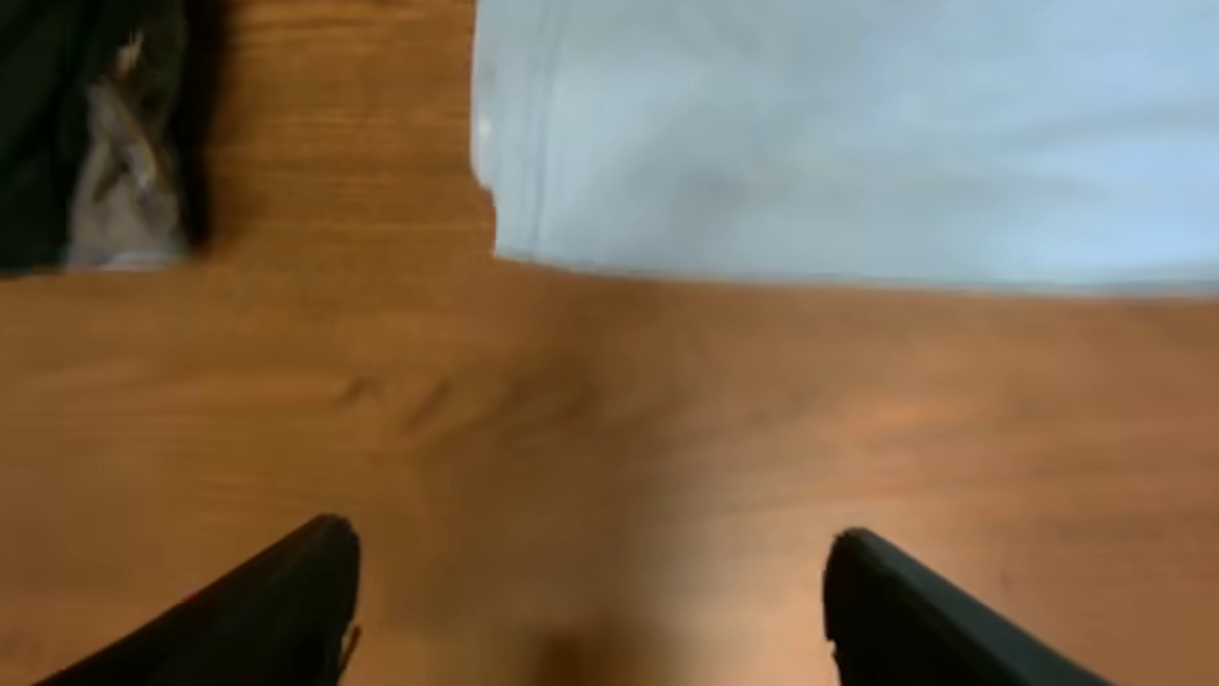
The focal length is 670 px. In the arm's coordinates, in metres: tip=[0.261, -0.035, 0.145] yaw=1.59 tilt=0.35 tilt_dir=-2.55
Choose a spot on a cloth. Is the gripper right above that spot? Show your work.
Cloth: pixel (951, 114)
Spot straight below the gripper: (677, 343)
Error right in the picture: about 0.085 m
Error up in the picture: about 0.079 m
Picture right, in the arm's axes = (cos(yaw), sin(yaw)) = (cos(1.59), sin(1.59)) = (-0.019, 1.000)
Picture up, in the arm's axes = (-sin(yaw), cos(yaw)) = (-1.000, -0.019)
Move = error right * picture right + error up * picture up = 0.085 * (-0.019, 1.000) + 0.079 * (-1.000, -0.019) = (-0.081, 0.083) m
Goal = tip + move = (0.261, -0.035) + (-0.081, 0.083) = (0.180, 0.048) m
Distance to move = sqrt((-0.081)^2 + 0.083^2) = 0.116 m
Lined up (within 0.02 m)? 0.116 >= 0.02, so no
